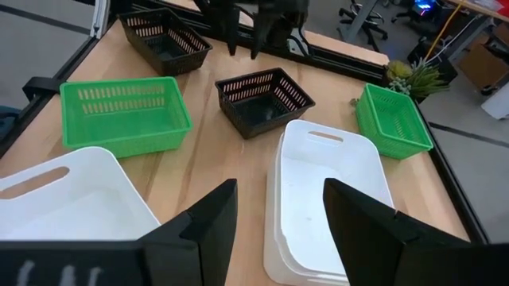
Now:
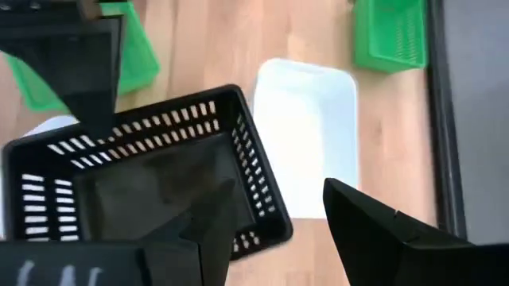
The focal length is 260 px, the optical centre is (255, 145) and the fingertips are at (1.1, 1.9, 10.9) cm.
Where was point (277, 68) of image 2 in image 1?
[300, 129]
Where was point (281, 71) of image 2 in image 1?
[304, 134]
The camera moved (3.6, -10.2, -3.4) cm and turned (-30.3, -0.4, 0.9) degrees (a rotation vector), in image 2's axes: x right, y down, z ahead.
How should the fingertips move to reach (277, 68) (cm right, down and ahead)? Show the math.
Same point in image 1: (300, 129)
Lens distortion: small
Without the rotation = (300, 129) rotated by (30.3, 0.4, -0.9) degrees = (310, -30)
Parallax in y = -30 - 68 = -98 px
Pixels from centre = -30 - 145 = -175 px
Depth = (focal length * move down - pixels from centre * move ahead) / parallax = (260 * (-10.2) - (-175) * (-3.4)) / (-98) = (-2652 - 595) / (-98) = -3247 / (-98) = 33.1 cm
Right of the camera = (x - centre x) * depth / focal length = (277 - 255) * 33.1 / 260 = 2.8 cm
Down from the camera = (y - centre y) * depth / focal length = (68 - 145) * 33.1 / 260 = -9.8 cm
From the fingertips = (right, down, depth) - fingertips = (2.8, -9.8, 33.1) - (1.1, 1.9, 10.9) = (1.7, -11.7, 22.2) cm
Between the fingers? no
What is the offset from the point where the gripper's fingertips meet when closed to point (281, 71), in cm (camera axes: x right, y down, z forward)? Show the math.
Same point in image 1: (304, 134)
Lens distortion: small
Without the rotation = (304, 134) rotated by (30.3, 0.4, -0.9) degrees = (314, -23)
Parallax in y = -23 - 71 = -94 px
Pixels from centre = -23 - 145 = -168 px
Depth = (focal length * move down - pixels from centre * move ahead) / parallax = (260 * (-10.2) - (-168) * (-3.4)) / (-94) = (-2652 - 571.2) / (-94) = -3223.2 / (-94) = 34.3 cm
Right of the camera = (x - centre x) * depth / focal length = (281 - 255) * 34.3 / 260 = 3.4 cm
Down from the camera = (y - centre y) * depth / focal length = (71 - 145) * 34.3 / 260 = -9.8 cm
From the fingertips = (right, down, depth) - fingertips = (3.4, -9.8, 34.3) - (1.1, 1.9, 10.9) = (2.3, -11.7, 23.4) cm
Between the fingers? no
